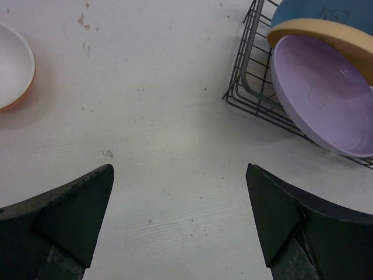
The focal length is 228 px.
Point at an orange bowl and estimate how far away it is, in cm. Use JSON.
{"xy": [10, 67], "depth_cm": 31.1}
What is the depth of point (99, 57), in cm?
35.3
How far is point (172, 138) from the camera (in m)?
0.367
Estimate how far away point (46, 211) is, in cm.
8.2
